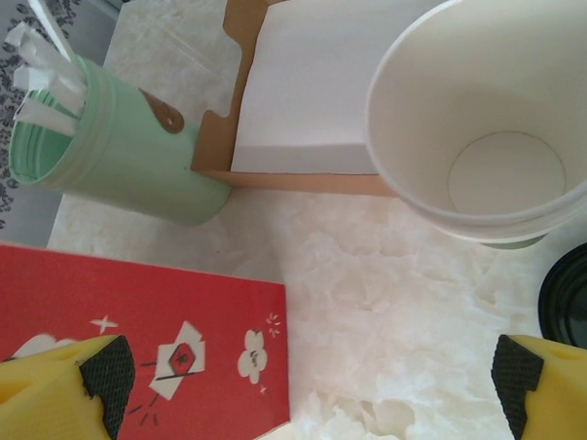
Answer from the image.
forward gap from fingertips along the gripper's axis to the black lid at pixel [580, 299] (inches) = 3.9
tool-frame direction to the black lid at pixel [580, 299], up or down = down
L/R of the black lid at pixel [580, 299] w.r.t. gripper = right
